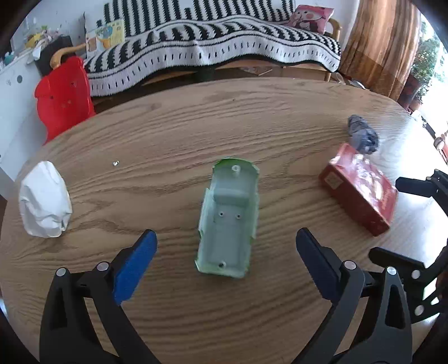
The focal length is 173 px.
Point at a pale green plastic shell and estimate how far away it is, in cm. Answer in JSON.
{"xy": [228, 218], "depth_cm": 11.2}
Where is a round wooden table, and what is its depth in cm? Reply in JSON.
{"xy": [173, 131], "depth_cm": 18.5}
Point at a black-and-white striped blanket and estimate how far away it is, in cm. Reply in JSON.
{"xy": [213, 47], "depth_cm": 57.9}
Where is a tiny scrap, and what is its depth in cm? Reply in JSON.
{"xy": [115, 163], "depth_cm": 16.3}
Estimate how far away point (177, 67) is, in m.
0.61
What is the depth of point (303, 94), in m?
0.24
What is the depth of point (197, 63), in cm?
60.9
